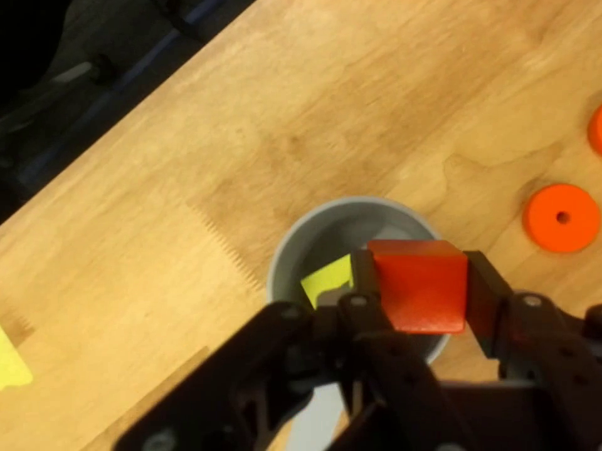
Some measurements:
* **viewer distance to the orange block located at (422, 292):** 6.2 inches
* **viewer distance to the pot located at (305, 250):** 9.7 inches
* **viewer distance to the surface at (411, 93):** 10.4 inches
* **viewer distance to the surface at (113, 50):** 47.6 inches
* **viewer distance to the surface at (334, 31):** 11.0 inches
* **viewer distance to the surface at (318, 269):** 9.4 inches
